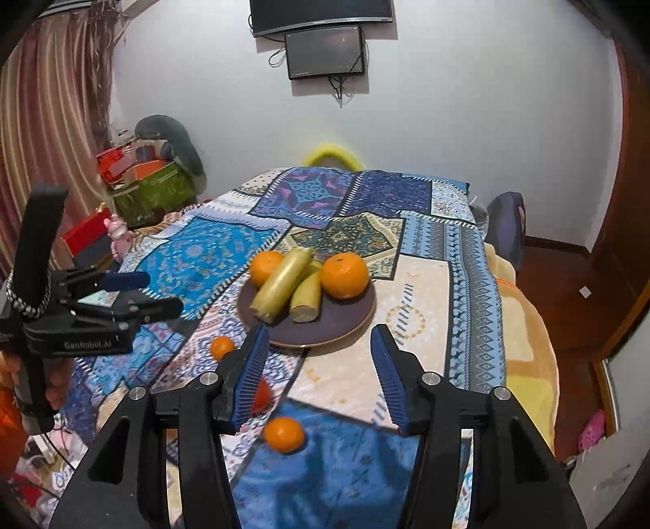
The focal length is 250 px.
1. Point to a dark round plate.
(349, 322)
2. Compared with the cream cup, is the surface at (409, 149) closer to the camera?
no cream cup in view
